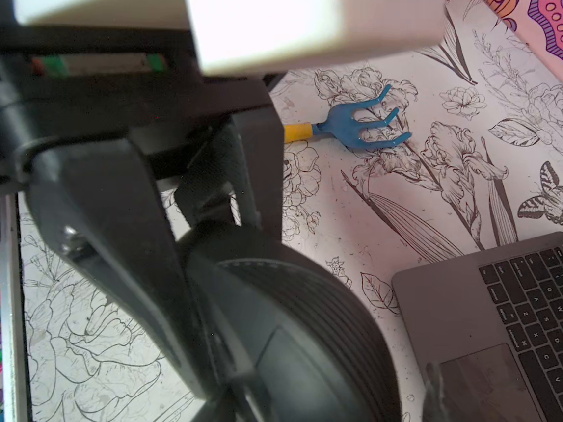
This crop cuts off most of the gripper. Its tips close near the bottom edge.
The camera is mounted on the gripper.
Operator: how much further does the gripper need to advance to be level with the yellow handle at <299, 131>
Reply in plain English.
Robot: The forward offset of the yellow handle at <299, 131> from the gripper's fingertips along the gripper's pointing direction is 32.9 centimeters.
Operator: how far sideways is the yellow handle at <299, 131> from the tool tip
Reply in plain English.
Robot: To be in line with the yellow handle at <299, 131>, the fingertips should slide 3.8 centimeters to the left.
